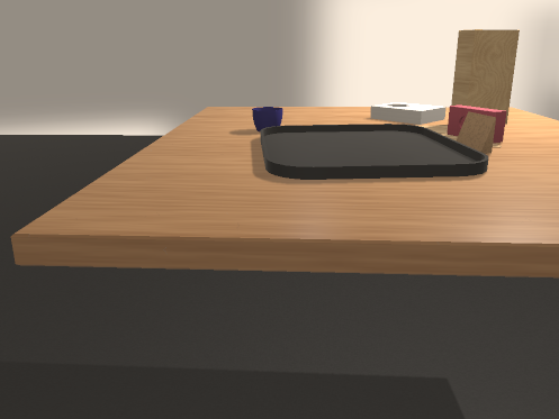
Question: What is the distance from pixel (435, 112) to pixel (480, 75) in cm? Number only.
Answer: 11.2

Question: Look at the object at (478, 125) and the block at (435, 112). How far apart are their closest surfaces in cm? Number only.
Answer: 19.8

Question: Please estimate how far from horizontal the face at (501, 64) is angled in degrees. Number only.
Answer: 90

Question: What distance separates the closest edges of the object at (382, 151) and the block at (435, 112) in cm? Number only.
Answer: 10.9

